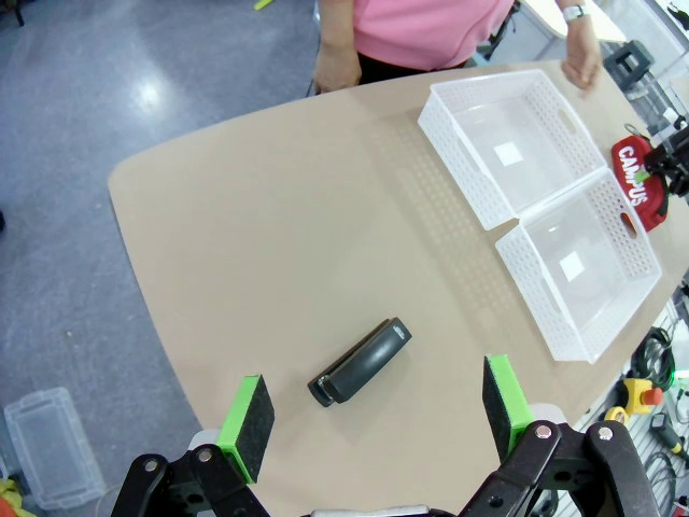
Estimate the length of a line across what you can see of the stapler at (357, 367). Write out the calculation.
Real size ≈ 12.1 cm
Endpoints: (317, 400), (406, 328)
Size in pixels = √((406 − 317)² + (400 − 328)²) = 114 px
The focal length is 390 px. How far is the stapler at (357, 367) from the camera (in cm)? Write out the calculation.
Distance = focal length × real size / size in pixels = 390 × 12.1 / 114 = 41.4 cm
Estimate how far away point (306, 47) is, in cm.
173.1
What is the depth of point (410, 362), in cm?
44.2
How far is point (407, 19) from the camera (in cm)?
56.2
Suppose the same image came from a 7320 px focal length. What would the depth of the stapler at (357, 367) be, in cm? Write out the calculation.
Distance = focal length × real size / size in pixels = 7320 × 12.1 / 114 = 776.9 cm
